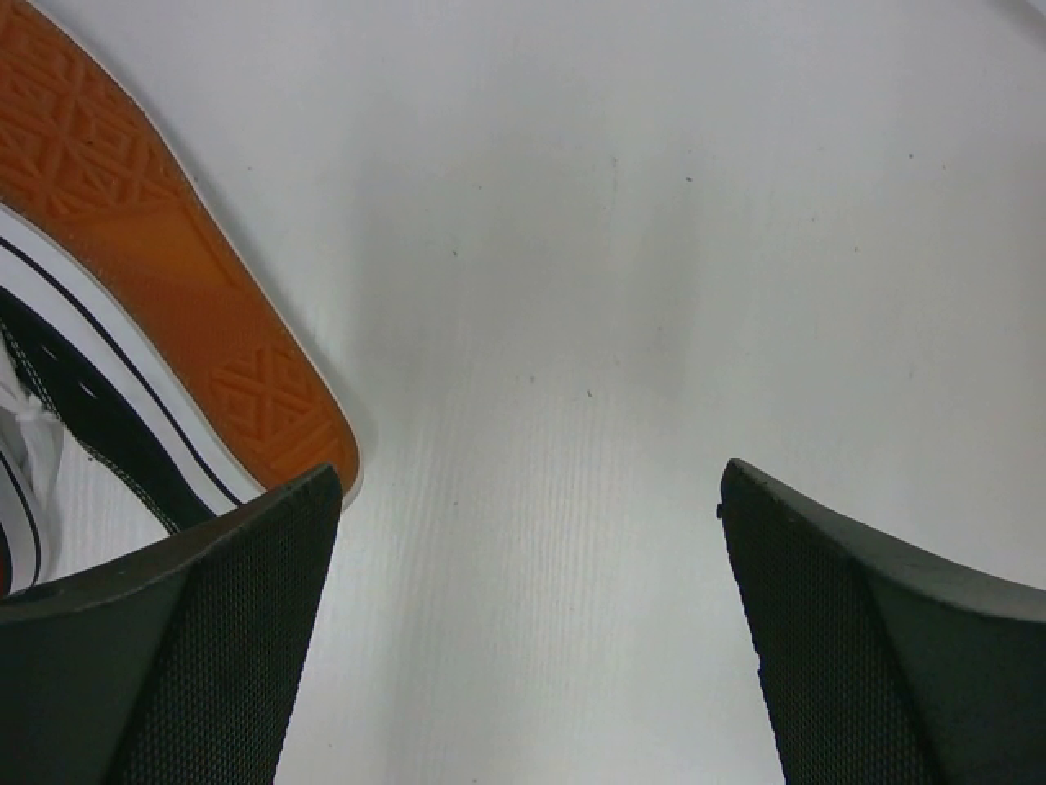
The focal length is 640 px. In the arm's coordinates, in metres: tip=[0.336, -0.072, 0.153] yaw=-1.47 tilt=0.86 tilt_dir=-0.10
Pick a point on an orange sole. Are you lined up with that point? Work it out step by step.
Orange sole: at (89, 172)
Going straight down, the gripper lands at: (458, 424)
Offset right in the image ≈ -0.127 m
Offset up in the image ≈ 0.090 m
Image right, in the arm's axes = (cos(yaw), sin(yaw)) = (cos(-1.47), sin(-1.47)) = (0.101, -0.995)
Image up, in the arm's axes = (-sin(yaw), cos(yaw)) = (0.995, 0.101)
Move = offset right × image right + offset up × image up = -0.127 × (0.101, -0.995) + 0.090 × (0.995, 0.101) = (0.077, 0.135) m
Target = tip + move = (0.336, -0.072) + (0.077, 0.135) = (0.413, 0.063) m
Distance to move = √(0.077² + 0.135²) = 0.155 m
Lined up (within 0.02 m)? 0.155 ≥ 0.02, so no
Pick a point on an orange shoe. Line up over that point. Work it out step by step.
Orange shoe: at (143, 334)
Going straight down, the gripper lands at: (458, 424)
Offset right in the image ≈ -0.106 m
Offset up in the image ≈ 0.036 m
Image right, in the arm's axes = (cos(yaw), sin(yaw)) = (cos(-1.47), sin(-1.47)) = (0.101, -0.995)
Image up, in the arm's axes = (-sin(yaw), cos(yaw)) = (0.995, 0.101)
Move = offset right × image right + offset up × image up = -0.106 × (0.101, -0.995) + 0.036 × (0.995, 0.101) = (0.025, 0.109) m
Target = tip + move = (0.336, -0.072) + (0.025, 0.109) = (0.361, 0.037) m
Distance to move = √(0.025² + 0.109²) = 0.112 m
Lined up already (within 0.02 m)? 0.112 ≥ 0.02, so no
